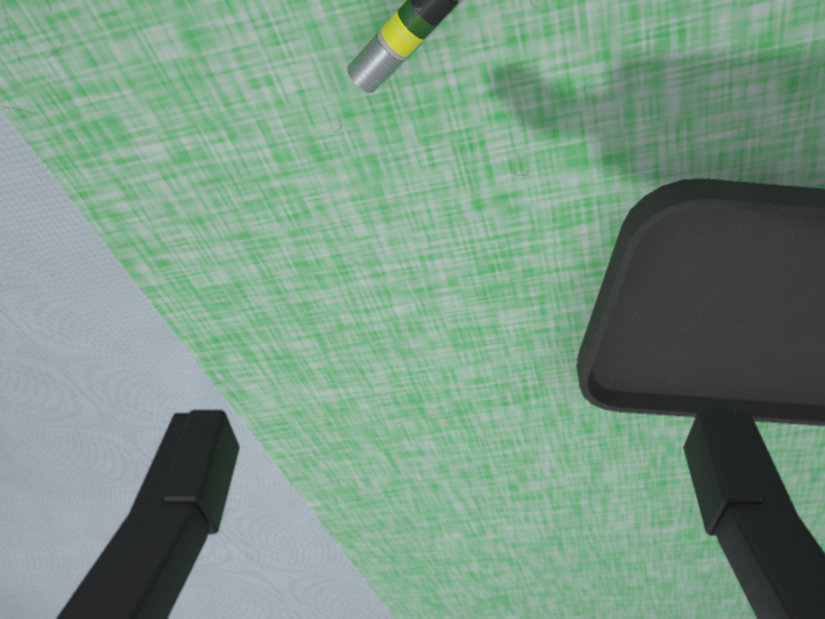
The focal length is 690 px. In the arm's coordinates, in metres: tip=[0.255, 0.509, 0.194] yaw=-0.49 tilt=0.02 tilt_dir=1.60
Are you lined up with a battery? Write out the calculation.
Battery: pixel (397, 41)
Spot straight below the gripper: (462, 33)
Offset right in the image ≈ -0.026 m
Offset up in the image ≈ 0.003 m
Image right, in the arm's axes = (cos(yaw), sin(yaw)) = (cos(-0.49), sin(-0.49)) = (0.882, -0.471)
Image up, in the arm's axes = (-sin(yaw), cos(yaw)) = (0.471, 0.882)
Move = offset right × image right + offset up × image up = -0.026 × (0.882, -0.471) + 0.003 × (0.471, 0.882) = (-0.022, 0.015) m
New position = tip + move = (0.255, 0.509) + (-0.022, 0.015) = (0.233, 0.524) m
Length of the move = √((-0.022)² + 0.015²) = 0.027 m
Lined up (within 0.02 m)? 0.027 ≥ 0.02, so no
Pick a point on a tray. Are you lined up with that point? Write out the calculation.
Tray: pixel (794, 306)
Spot straight below the gripper: (462, 33)
Offset right in the image ≈ 0.179 m
Offset up in the image ≈ -0.149 m
Image right, in the arm's axes = (cos(yaw), sin(yaw)) = (cos(-0.49), sin(-0.49)) = (0.882, -0.471)
Image up, in the arm's axes = (-sin(yaw), cos(yaw)) = (0.471, 0.882)
Move = offset right × image right + offset up × image up = 0.179 × (0.882, -0.471) + (-0.149) × (0.471, 0.882) = (0.088, -0.216) m
New position = tip + move = (0.255, 0.509) + (0.088, -0.216) = (0.343, 0.293) m
Length of the move = √(0.088² + (-0.216)²) = 0.233 m
Lined up (within 0.02 m)? 0.233 ≥ 0.02, so no
